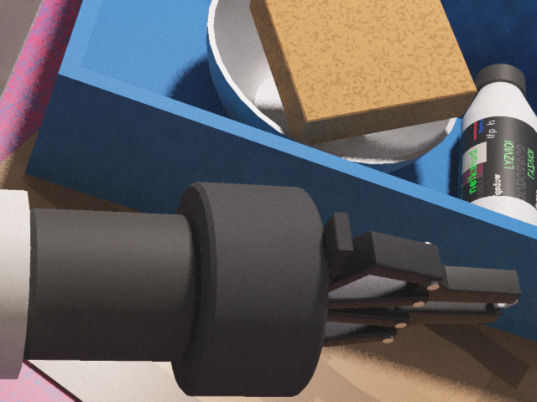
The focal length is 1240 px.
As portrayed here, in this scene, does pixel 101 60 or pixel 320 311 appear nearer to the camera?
pixel 320 311

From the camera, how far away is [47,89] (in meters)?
0.64

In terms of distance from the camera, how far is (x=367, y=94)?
602 mm

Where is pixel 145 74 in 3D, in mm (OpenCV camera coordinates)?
(-66, -68, 668)

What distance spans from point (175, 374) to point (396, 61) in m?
0.22

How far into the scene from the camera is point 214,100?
674mm

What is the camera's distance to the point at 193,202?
1.513ft

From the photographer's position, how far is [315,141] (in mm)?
612

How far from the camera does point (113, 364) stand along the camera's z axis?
560mm

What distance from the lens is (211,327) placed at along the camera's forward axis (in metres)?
0.43

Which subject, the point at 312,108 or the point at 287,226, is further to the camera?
the point at 312,108

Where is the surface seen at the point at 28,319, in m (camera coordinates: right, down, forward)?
(-0.083, 0.041, 0.426)

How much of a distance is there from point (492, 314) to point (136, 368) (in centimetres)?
16.5

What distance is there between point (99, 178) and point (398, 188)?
0.14m

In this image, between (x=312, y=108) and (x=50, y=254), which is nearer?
(x=50, y=254)

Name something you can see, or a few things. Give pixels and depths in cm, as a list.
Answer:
- bottle [499,146]: 67.0 cm

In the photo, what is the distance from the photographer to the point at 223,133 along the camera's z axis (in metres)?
0.56

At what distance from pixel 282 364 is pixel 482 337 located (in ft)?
0.76
